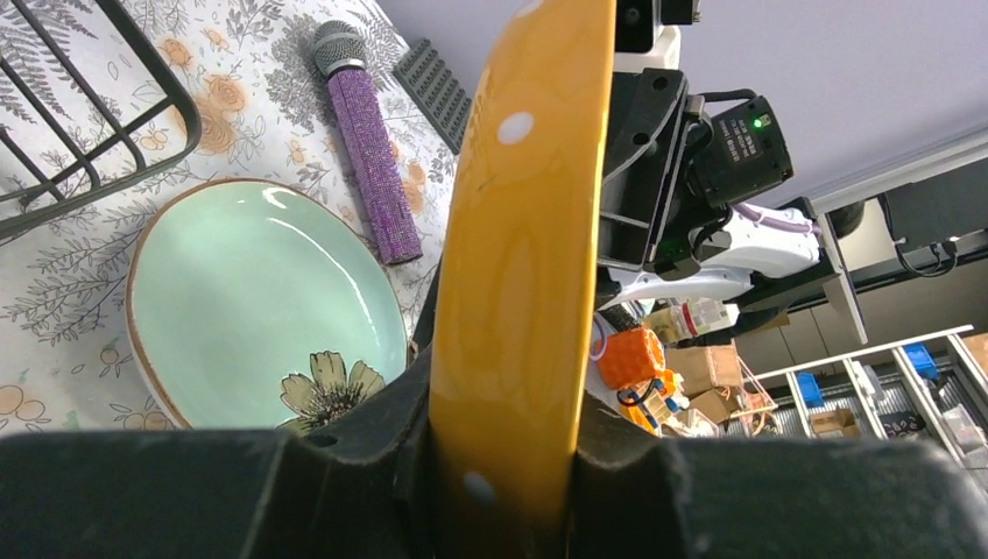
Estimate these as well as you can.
Judging by eye, the pale green floral plate at pixel 262,305 is 32.8 cm from the camera.
Looking at the yellow plate at pixel 520,256 and the purple cylinder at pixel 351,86, the one closer to the robot's fingers is the yellow plate.
Relative to the end effector, the dish rack at pixel 35,214 falls on the left.
The left/right displacement of the pale green floral plate at pixel 262,305 relative to the tool tip is 15.2 cm left.
Projected onto the approach axis, the distance from the fingertips to the dish rack at pixel 35,214 comes to 3.8 cm.
